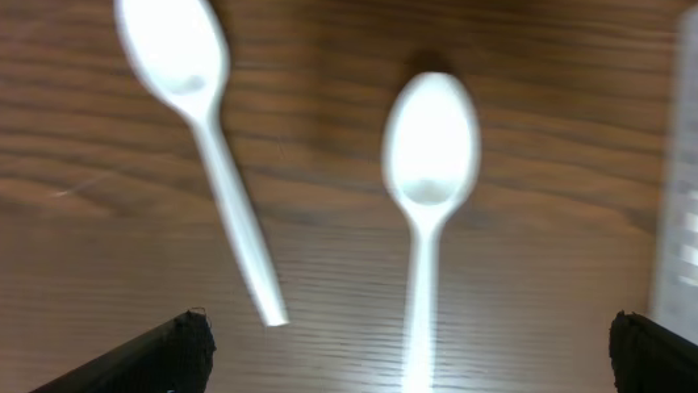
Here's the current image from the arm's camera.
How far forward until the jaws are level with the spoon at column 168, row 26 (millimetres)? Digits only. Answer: 123
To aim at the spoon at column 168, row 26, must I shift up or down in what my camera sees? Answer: up
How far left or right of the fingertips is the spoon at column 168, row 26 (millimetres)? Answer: left by 102
